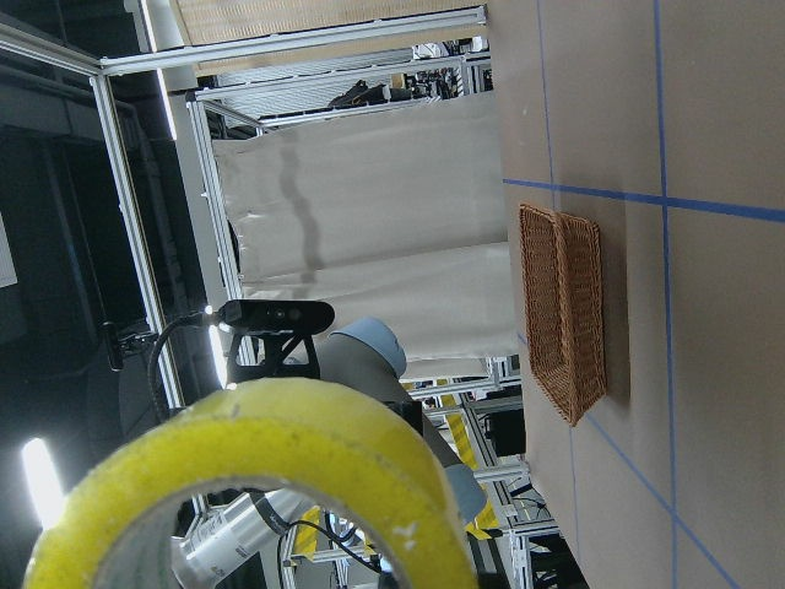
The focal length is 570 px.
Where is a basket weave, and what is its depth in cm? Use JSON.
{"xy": [559, 244], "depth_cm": 82.1}
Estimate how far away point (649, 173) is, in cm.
65.8
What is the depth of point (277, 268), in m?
2.012
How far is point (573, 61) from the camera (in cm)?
83.8
